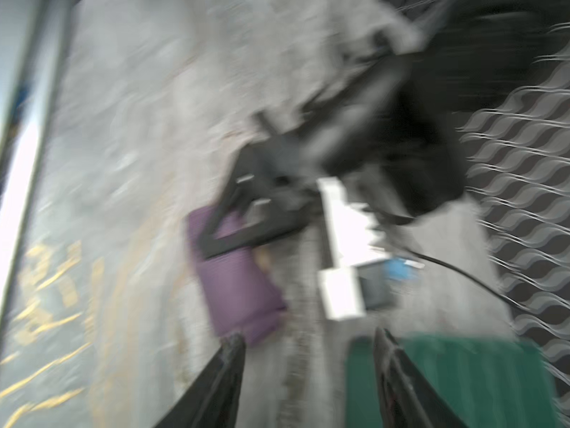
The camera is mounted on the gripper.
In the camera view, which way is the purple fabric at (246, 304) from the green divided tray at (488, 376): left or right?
left

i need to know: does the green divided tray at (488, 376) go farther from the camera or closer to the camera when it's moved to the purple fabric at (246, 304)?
closer

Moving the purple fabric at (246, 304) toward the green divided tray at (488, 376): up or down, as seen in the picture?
down

